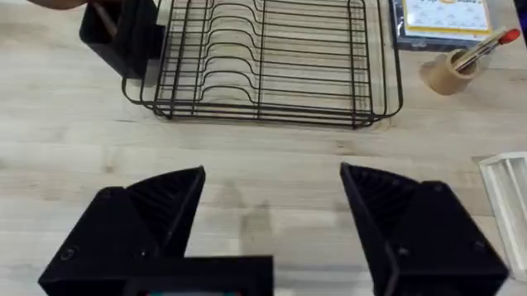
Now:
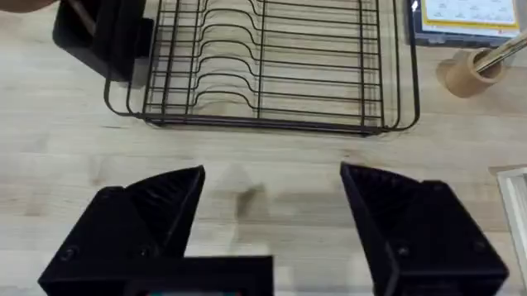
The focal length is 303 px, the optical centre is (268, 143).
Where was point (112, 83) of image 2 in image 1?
[127, 79]
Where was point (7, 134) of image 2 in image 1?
[29, 126]
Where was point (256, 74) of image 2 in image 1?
[257, 73]
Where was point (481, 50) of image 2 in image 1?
[457, 51]
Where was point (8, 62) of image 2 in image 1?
[32, 63]
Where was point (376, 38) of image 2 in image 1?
[365, 42]
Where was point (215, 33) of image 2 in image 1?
[220, 37]
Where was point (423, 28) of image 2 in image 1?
[406, 33]
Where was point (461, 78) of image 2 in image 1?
[441, 77]
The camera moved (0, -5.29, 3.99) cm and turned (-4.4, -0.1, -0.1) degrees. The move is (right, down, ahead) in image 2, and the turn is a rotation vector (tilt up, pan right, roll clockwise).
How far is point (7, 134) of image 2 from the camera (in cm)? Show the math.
In image 1: (29, 126)
Lens distortion: small
With the camera's turn undone = (29, 126) rotated by (4.4, 0.1, 0.1) degrees = (28, 102)
Parallax in y = 102 - 134 = -32 px
Pixels from centre = 102 - 143 = -41 px
Depth = (focal length · move down - pixels from centre · move ahead) / parallax = (303 · (-5.29) - (-41) · 3.99) / (-32) = (-1602.87 - (-163.59)) / (-32) = -1439.28 / (-32) = 45.0 cm
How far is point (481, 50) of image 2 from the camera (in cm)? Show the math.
In image 1: (457, 51)
Lens distortion: small
With the camera's turn undone = (457, 51) rotated by (4.4, 0.1, 0.1) degrees = (463, 25)
Parallax in y = 25 - 50 = -25 px
Pixels from centre = 25 - 143 = -118 px
Depth = (focal length · move down - pixels from centre · move ahead) / parallax = (303 · (-5.29) - (-118) · 3.99) / (-25) = (-1602.87 - (-470.82)) / (-25) = -1132.05 / (-25) = 45.3 cm
